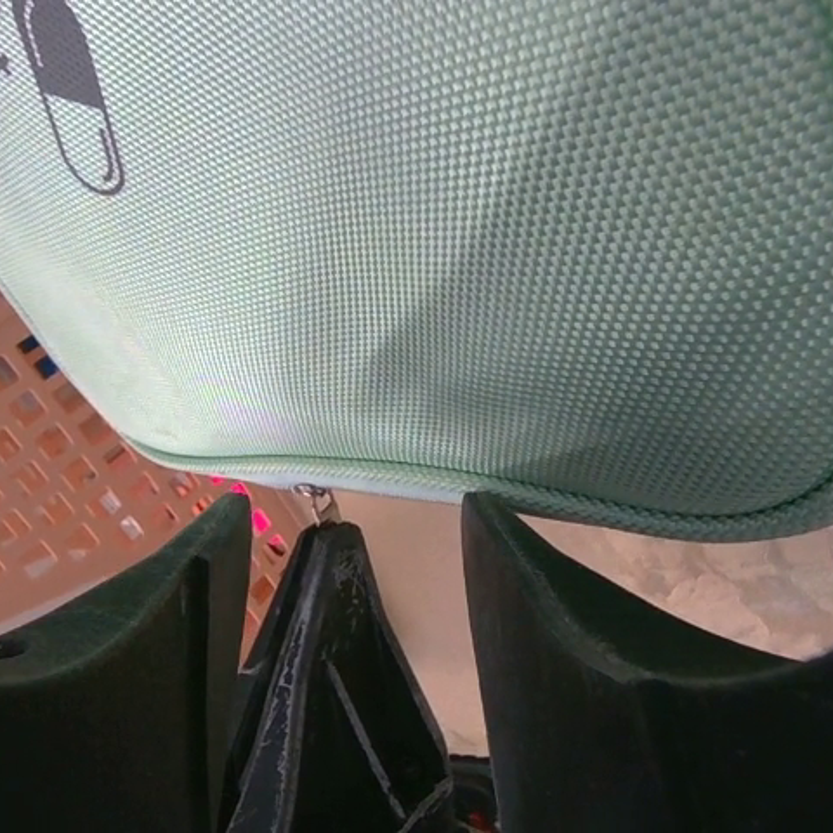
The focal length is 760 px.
How far must I push the gripper forward so the fingertips line up with the pill logo at (x=58, y=52)?
Something like 5.5 cm.
Should the hand be moved left or right to match up with the pill logo at (x=58, y=52)?
The pill logo at (x=58, y=52)? left.
